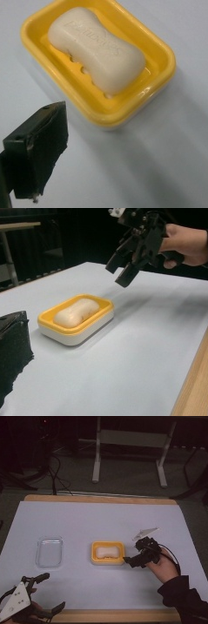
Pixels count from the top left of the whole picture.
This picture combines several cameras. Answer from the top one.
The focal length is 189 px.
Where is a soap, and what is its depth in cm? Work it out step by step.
Position in the image: (95, 48)
Opposite edges: (62, 14), (132, 81)
Size in the image = sqrt((132 - 62)**2 + (81 - 14)**2) = 97 px
True size ~ 8.6 cm
Distance = focal length * true size / size in the image = 189 * 8.6 / 97 = 16.8 cm
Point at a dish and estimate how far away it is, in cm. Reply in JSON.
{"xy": [129, 106], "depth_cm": 14.6}
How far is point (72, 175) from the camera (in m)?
0.16
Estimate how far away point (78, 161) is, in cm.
16.7
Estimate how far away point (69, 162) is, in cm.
16.7
